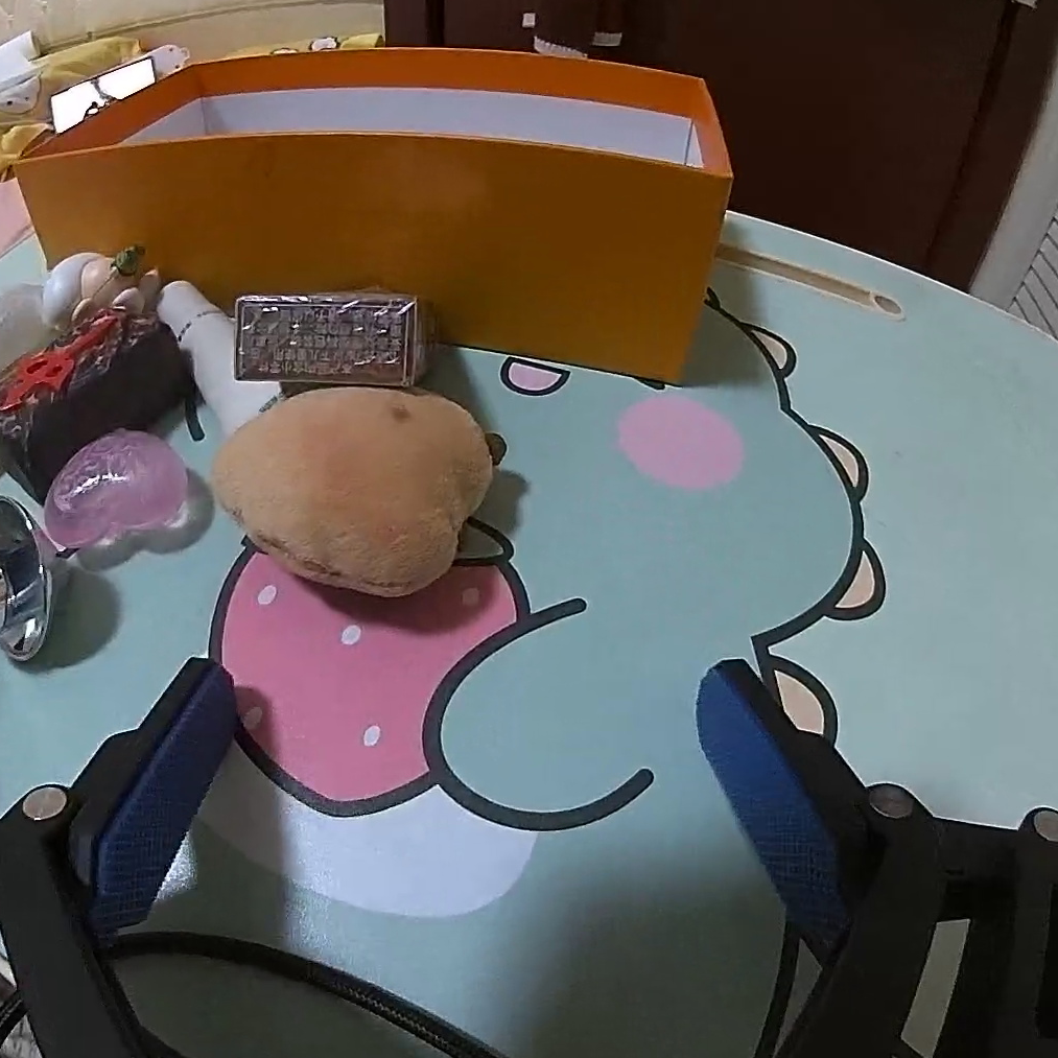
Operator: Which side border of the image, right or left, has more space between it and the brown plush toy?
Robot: right
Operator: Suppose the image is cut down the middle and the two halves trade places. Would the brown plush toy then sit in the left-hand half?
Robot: no
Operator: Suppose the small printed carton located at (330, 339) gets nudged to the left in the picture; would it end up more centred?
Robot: no
